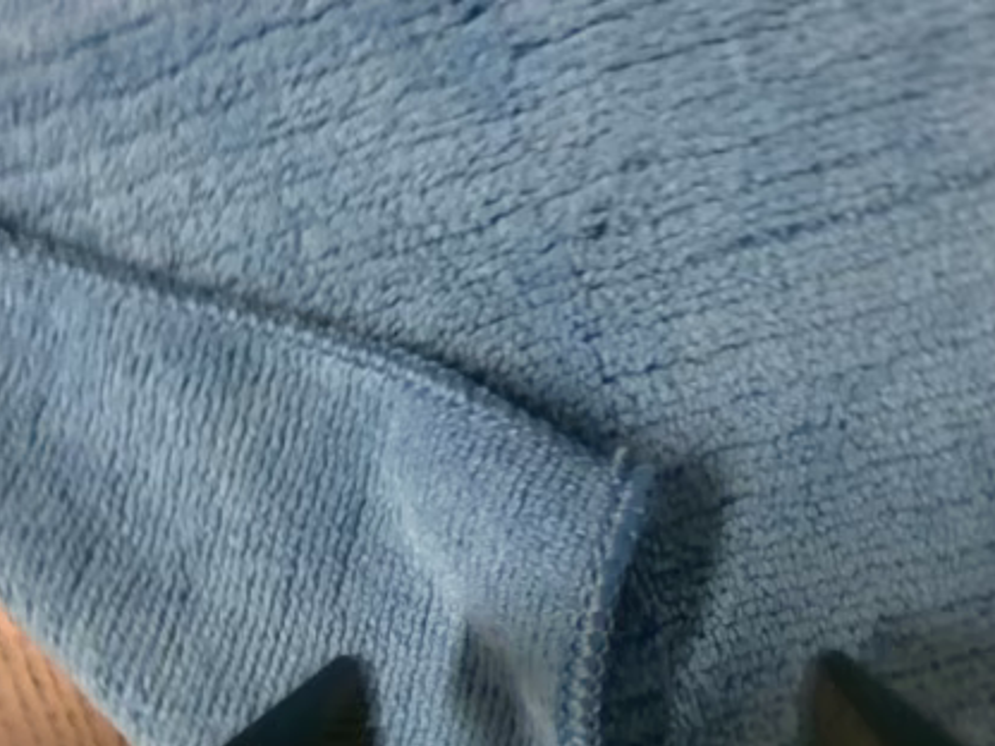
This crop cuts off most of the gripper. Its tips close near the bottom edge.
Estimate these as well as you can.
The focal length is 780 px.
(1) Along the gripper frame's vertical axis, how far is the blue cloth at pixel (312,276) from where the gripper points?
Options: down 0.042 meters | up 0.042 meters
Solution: up 0.042 meters
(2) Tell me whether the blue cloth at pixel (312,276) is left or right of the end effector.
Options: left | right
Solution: left
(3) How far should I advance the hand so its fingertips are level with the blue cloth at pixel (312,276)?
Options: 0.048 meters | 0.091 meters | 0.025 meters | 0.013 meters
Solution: 0.048 meters
